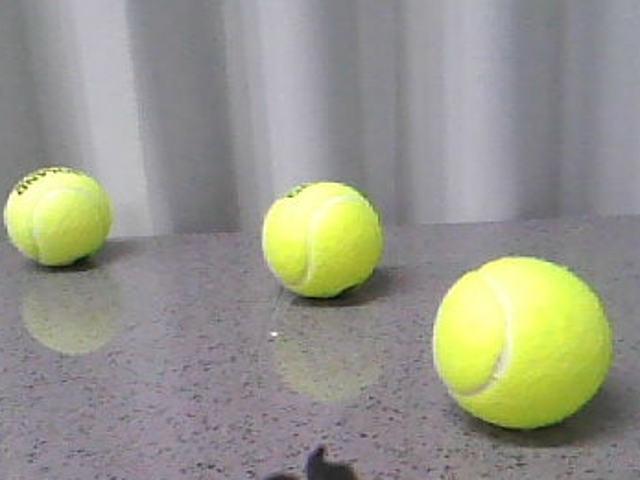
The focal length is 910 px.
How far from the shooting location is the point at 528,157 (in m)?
0.663

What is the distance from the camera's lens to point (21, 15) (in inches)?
26.66

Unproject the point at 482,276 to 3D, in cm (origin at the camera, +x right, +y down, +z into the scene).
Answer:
(6.3, 1.4, 35.4)

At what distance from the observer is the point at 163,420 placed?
0.382 metres

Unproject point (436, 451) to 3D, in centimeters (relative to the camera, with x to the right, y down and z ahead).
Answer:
(4.4, 8.0, 34.4)

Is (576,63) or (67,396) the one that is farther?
(576,63)

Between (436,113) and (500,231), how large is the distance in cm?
10.2

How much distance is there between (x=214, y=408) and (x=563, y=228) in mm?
325

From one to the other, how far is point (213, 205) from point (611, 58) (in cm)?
30.7

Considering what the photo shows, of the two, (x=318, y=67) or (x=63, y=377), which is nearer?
(x=63, y=377)

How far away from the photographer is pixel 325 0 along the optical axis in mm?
636

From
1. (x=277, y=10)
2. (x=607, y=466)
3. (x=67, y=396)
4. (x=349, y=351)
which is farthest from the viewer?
(x=277, y=10)

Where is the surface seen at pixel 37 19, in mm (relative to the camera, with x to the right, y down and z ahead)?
(-207, -161, 673)

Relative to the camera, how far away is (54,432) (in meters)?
0.377

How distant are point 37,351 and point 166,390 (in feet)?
0.317

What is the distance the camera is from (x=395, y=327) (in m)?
0.468

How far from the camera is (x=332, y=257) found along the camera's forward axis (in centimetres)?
49.0

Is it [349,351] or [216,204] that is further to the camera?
[216,204]

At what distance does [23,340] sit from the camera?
484 mm

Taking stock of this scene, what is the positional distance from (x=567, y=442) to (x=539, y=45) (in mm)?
373

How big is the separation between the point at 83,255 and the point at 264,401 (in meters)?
0.263

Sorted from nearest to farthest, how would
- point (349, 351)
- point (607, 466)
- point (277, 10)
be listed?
point (607, 466) < point (349, 351) < point (277, 10)

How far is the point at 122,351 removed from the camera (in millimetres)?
460
